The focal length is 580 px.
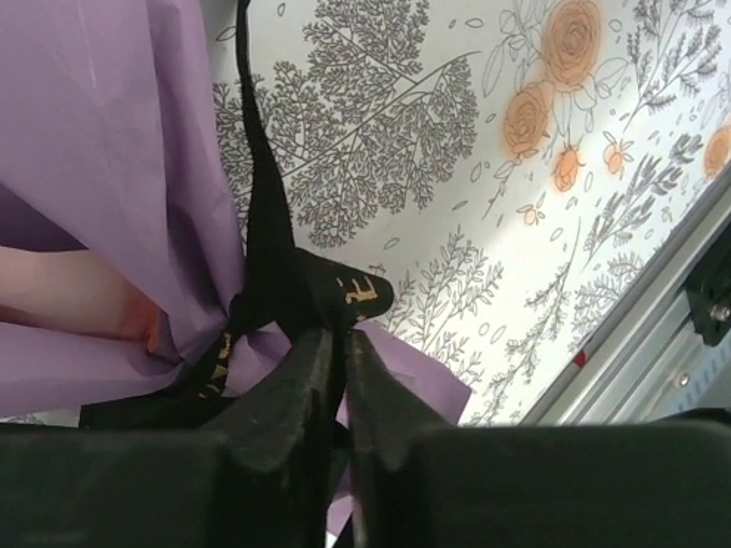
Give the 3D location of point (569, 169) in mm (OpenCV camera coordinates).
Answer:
(95, -49, 274)

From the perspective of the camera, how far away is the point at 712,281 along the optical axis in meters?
0.38

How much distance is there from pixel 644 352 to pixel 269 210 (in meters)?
0.29

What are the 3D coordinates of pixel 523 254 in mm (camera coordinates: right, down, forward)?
(73, -9, 272)

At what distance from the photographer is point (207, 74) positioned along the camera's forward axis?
0.15 metres

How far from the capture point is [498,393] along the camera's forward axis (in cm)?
29.2

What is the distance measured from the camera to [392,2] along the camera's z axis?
19.3 centimetres

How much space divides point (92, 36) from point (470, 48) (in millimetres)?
140

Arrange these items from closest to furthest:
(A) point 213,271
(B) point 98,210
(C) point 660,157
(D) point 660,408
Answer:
(B) point 98,210, (A) point 213,271, (C) point 660,157, (D) point 660,408

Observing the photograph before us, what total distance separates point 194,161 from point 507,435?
0.431 ft

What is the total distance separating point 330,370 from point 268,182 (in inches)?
3.30

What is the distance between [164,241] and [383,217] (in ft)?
0.30

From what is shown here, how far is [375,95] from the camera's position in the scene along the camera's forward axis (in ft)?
0.66

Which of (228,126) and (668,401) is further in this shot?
(668,401)

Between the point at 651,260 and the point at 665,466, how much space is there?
1.136 ft

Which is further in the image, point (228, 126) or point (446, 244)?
point (446, 244)

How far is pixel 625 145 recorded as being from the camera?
0.29m

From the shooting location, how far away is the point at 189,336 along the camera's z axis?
6.15 inches

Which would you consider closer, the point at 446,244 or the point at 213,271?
the point at 213,271

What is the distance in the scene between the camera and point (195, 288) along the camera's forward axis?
161 millimetres

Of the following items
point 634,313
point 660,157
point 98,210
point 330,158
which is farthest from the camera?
point 634,313

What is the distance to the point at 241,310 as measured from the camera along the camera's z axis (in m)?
0.16

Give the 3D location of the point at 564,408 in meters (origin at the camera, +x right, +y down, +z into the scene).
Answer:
(0.112, 0.076, 0.334)
